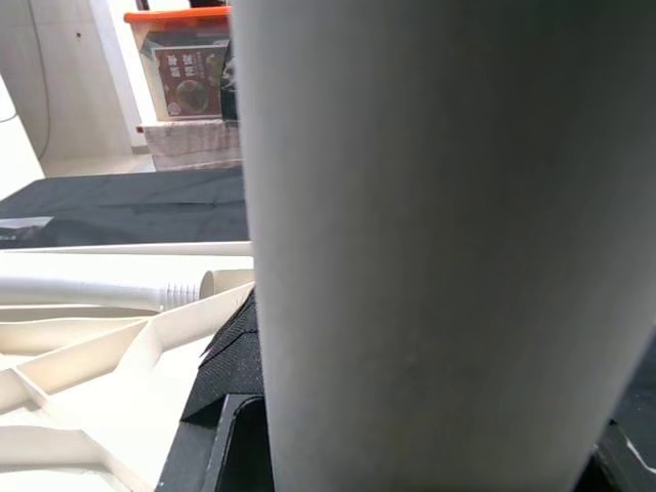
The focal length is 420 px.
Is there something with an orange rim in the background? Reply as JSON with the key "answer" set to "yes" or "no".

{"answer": "yes"}

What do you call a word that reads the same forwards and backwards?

A palindrome

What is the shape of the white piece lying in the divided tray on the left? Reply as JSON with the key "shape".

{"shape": "cylinder"}

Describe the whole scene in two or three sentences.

A large, smooth grey object very close to the camera blocks much of the view. To its left is an off-white tray with raised dividers holding a white cylindrical piece, next to dark material. In the background there is a container with an orange rim and a dark red label, near a pale wall.

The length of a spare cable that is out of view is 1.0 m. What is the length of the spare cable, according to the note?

The spare cable is 1.0 m long.

Say the depth of the point at x=431, y=257.

approximately 4.3 cm

